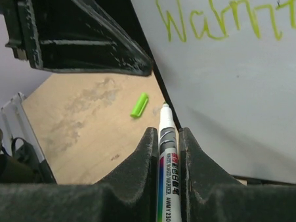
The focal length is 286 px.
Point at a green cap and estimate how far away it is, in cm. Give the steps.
Position in the image: (138, 105)
Edges: (133, 118), (146, 94)
Size in the image = sqrt((146 - 133)^2 + (118 - 94)^2) = 27 px
True size ≈ 4.2 cm
Depth = focal length * true size / size in the image = 286 * 4.2 / 27 = 44.5 cm
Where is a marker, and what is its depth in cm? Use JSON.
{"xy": [170, 162], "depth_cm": 11.6}
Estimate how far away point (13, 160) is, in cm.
41.0
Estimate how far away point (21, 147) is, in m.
0.49
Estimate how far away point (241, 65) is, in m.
0.20
